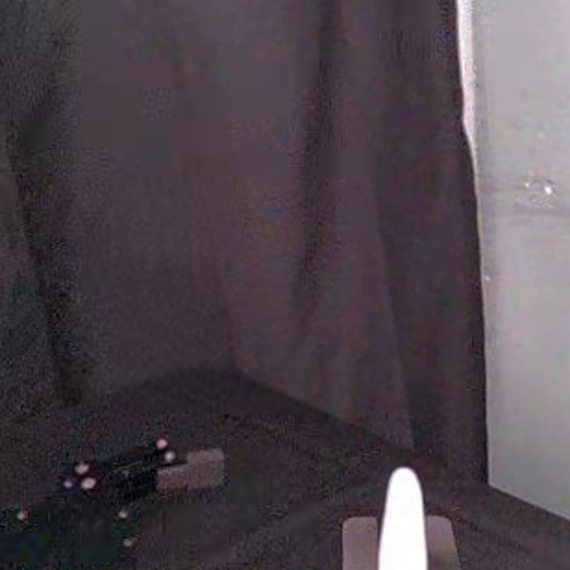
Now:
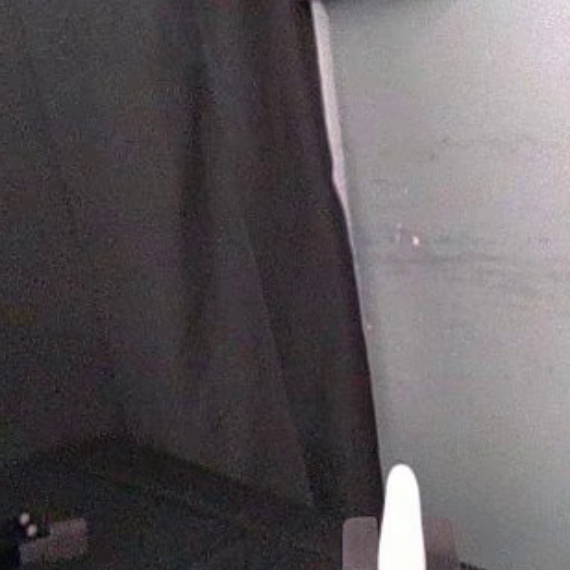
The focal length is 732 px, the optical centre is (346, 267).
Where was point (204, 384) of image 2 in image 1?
[314, 324]
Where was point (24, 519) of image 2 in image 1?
[162, 444]
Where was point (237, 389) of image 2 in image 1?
[347, 332]
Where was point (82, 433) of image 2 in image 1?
[191, 364]
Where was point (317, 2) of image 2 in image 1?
out of view
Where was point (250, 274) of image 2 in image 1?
[369, 215]
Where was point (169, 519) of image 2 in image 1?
[283, 457]
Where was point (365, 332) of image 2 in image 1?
[482, 284]
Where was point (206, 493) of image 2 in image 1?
[320, 434]
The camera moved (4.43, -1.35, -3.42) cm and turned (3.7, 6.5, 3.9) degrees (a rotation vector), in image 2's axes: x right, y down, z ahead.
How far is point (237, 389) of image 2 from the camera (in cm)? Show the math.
In image 1: (347, 332)
Lens distortion: small
Without the rotation = (347, 332) rotated by (-3.7, -6.5, -3.9) degrees = (269, 383)
Disparity in x = 269 − 237 = 32 px
Pixels from centre = 269 − 346 = -77 px
Depth = (focal length × move right − pixels from centre × move ahead) ÷ disparity = (732 × 4.43 − (-77) × (-3.42)) ÷ 32 = (3242.76 − 263.34) ÷ 32 = 2979.42 ÷ 32 = 93.1 cm
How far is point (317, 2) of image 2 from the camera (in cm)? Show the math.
In image 1: out of view, so can't triangulate
Estimated depth ≈ 86.7 cm
